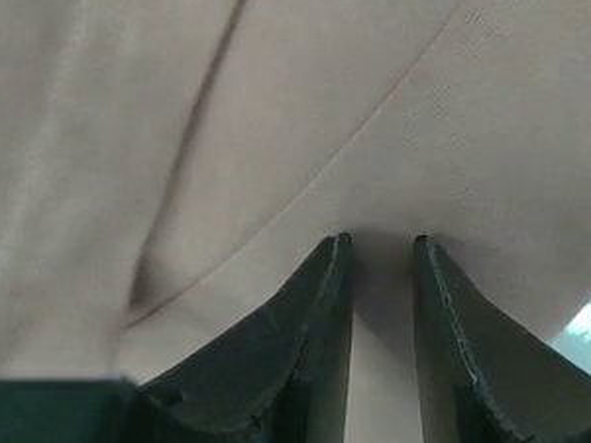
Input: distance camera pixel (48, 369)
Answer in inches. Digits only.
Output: 7
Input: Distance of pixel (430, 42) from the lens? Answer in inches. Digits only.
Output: 5
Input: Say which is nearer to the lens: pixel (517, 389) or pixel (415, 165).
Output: pixel (517, 389)
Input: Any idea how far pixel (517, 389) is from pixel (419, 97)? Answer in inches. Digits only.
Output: 3
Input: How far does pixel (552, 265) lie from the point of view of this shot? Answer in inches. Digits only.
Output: 6
